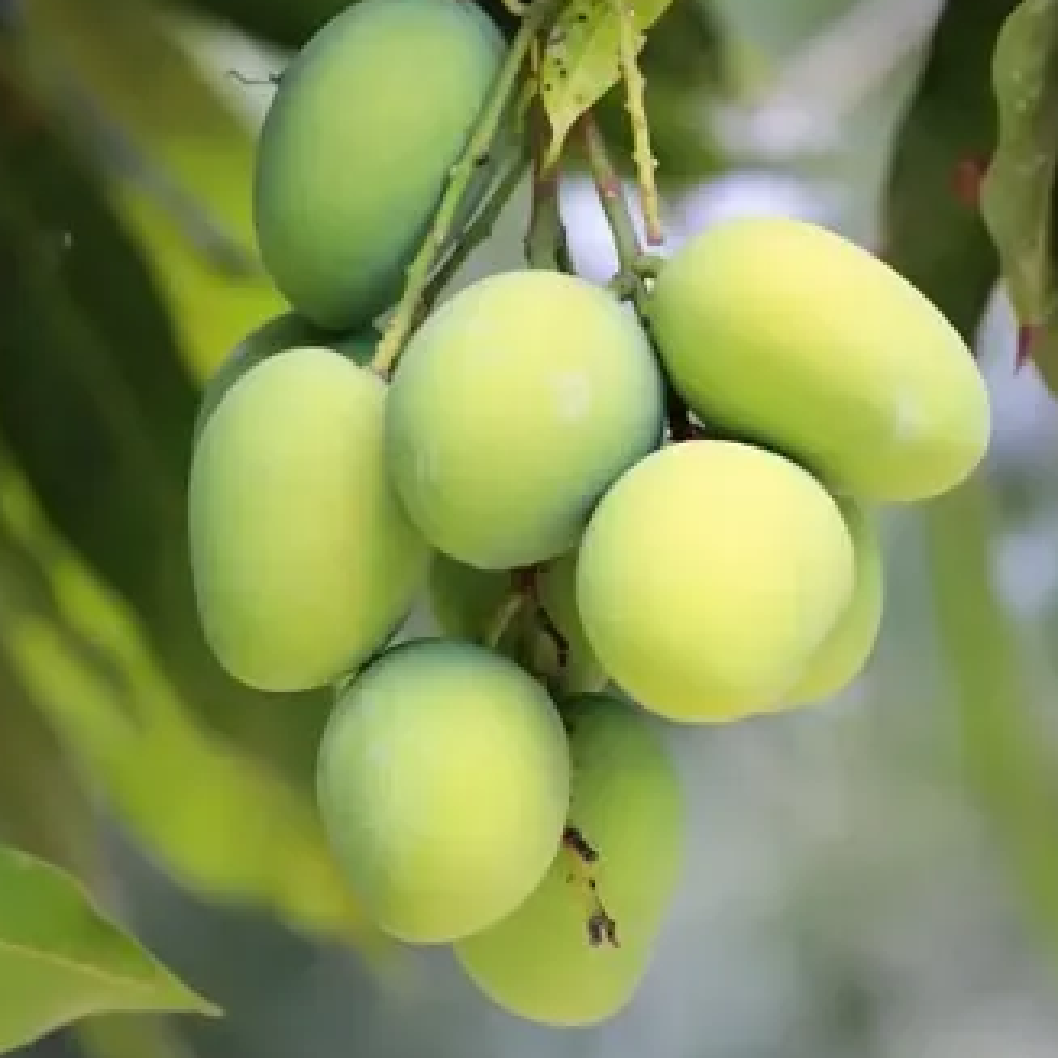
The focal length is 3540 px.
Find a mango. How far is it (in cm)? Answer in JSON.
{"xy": [299, 525], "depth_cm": 91.5}
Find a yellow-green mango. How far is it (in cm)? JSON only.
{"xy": [820, 357], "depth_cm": 90.6}
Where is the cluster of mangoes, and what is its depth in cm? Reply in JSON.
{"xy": [541, 519], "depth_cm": 91.0}
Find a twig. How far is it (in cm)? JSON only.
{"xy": [454, 202], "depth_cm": 96.8}
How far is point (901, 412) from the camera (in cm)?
90.9
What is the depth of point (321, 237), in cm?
97.1
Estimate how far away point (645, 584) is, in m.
0.88
